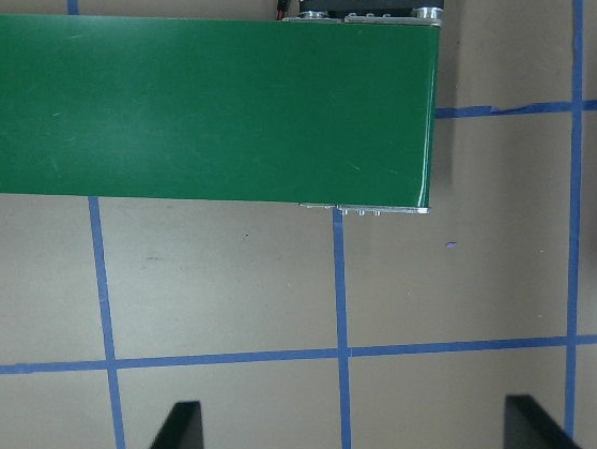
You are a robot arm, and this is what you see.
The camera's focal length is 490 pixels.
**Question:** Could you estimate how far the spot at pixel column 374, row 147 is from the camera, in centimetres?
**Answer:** 42 cm

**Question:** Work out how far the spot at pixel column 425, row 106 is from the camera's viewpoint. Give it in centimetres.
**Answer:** 41 cm

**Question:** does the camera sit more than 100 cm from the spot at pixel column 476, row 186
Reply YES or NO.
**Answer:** NO

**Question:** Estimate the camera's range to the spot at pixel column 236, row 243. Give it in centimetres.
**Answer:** 51 cm

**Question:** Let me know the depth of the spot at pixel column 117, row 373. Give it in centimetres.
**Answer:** 54 cm

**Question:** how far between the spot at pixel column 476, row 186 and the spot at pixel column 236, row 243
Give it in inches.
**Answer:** 10 in

